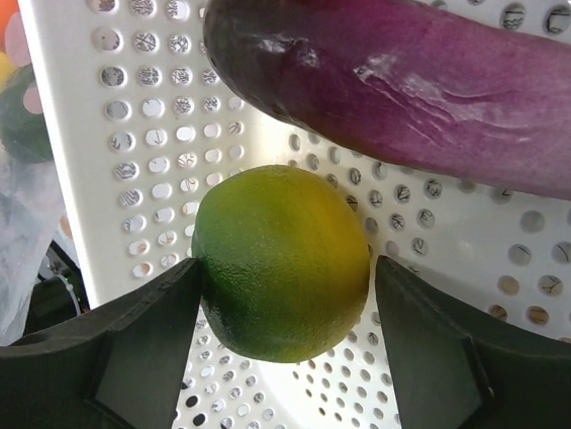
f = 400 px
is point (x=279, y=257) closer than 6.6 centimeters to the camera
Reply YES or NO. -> NO.
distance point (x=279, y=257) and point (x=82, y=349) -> 6.7 centimeters.
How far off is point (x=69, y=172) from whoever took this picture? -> 13.9 centimeters.
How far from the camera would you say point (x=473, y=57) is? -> 8.3 centimeters.
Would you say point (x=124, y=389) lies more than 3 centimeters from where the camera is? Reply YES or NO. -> YES.
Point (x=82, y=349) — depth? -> 6.6 centimeters.
